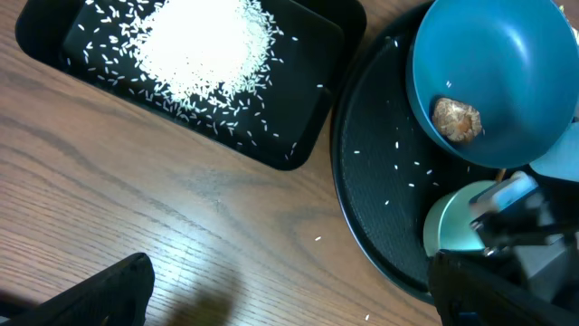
Please say if the shallow black rectangular tray at x=324, y=22 is on the left or right of the tool. Reply in plain English.
That's right.

gripper to the large dark blue bowl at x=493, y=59: go left or go right? Reply in plain English.
I'd say right.

My fingers vs the round black tray at x=393, y=180: how far apart, left to right, in inches? Reply in plain English.
4.5 inches right to line up with the round black tray at x=393, y=180.

The shallow black rectangular tray at x=324, y=22: how far in front of the fingers, along the direction the hand points, in inches? Reply in plain English.
I'd say 11.3 inches.

What's the camera's distance to the round black tray at x=393, y=180, in inches? Reply in plain English.
I'd say 13.0 inches.

